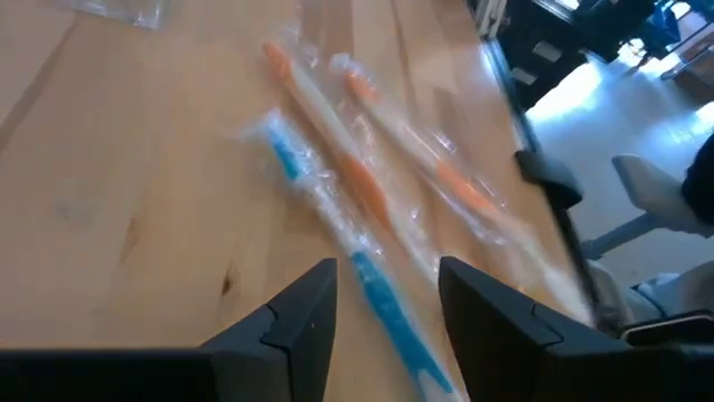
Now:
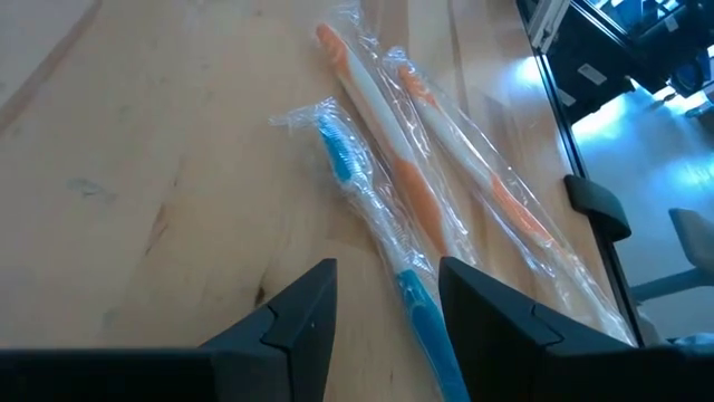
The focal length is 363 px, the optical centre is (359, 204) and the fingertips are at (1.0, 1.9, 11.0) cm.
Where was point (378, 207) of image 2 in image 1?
[328, 199]
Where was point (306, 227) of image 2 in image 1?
[263, 224]
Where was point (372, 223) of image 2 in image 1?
[323, 214]
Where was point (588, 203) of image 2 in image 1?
[539, 175]
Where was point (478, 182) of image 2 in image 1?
[424, 167]
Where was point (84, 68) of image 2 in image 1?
[57, 104]
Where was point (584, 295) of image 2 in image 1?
[530, 257]
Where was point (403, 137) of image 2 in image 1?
[347, 135]
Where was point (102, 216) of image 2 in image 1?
[81, 231]
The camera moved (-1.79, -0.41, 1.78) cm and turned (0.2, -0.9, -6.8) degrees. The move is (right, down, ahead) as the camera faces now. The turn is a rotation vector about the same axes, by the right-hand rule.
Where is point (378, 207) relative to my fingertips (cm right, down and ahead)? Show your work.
Match in image 1: (328, 199)
Lens distortion: small
Without the rotation = (328, 199) rotated by (-0.2, 0.9, 6.8) degrees = (334, 197)
Parallax in x = 334 − 378 = -44 px
Pixels from centre = 334 − 359 = -25 px
Depth = (focal length × move right − pixels from centre × move ahead) ÷ parallax = (363 × (-1.79) − (-25) × 1.78) ÷ (-44) = (-649.77 − (-44.5)) ÷ (-44) = -605.27 ÷ (-44) = 13.8 cm
Right of the camera = (x − centre x) × depth ÷ focal length = (378 − 359) × 13.8 ÷ 363 = 0.7 cm
Down from the camera = (y − centre y) × depth ÷ focal length = (207 − 204) × 13.8 ÷ 363 = 0.1 cm
Offset = (right, down, depth) − fingertips = (0.7, 0.1, 13.8) − (1.0, 1.9, 11.0) = (-0.3, -1.8, 2.8) cm
Would closing now pinch that exact spot? no
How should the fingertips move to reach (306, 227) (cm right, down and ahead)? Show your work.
Match in image 1: (263, 224)
Lens distortion: small
Without the rotation = (263, 224) rotated by (-0.2, 0.9, 6.8) degrees = (267, 214)
Parallax in x = 267 − 306 = -39 px
Pixels from centre = 267 − 359 = -92 px
Depth = (focal length × move right − pixels from centre × move ahead) ÷ parallax = (363 × (-1.79) − (-92) × 1.78) ÷ (-39) = (-649.77 − (-163.76)) ÷ (-39) = -486.01 ÷ (-39) = 12.5 cm
Right of the camera = (x − centre x) × depth ÷ focal length = (306 − 359) × 12.5 ÷ 363 = -1.8 cm
Down from the camera = (y − centre y) × depth ÷ focal length = (227 − 204) × 12.5 ÷ 363 = 0.8 cm
Offset = (right, down, depth) − fingertips = (-1.8, 0.8, 12.5) − (1.0, 1.9, 11.0) = (-2.8, -1.1, 1.5) cm
Would closing now pinch that exact spot? no
